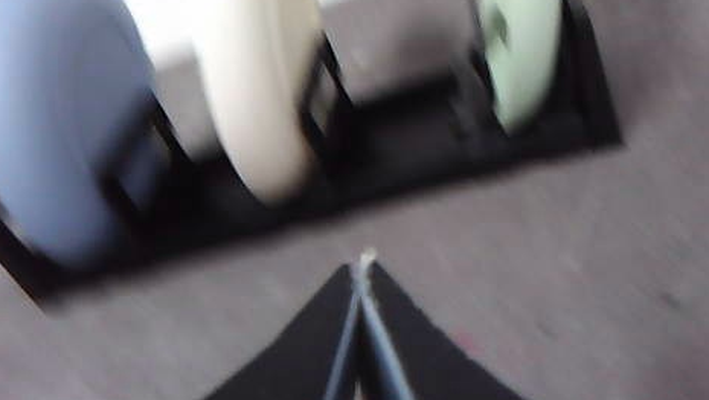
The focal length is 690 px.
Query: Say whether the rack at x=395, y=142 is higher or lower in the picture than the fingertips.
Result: The rack at x=395, y=142 is higher in the picture.
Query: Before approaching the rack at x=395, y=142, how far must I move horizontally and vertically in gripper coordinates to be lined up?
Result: Move the gripper 0.02 m right and 0.09 m down.
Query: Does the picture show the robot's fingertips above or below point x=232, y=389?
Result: The robot's fingertips appear above point x=232, y=389 in the picture.
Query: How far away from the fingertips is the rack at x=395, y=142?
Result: I'd put it at 0.34 m.
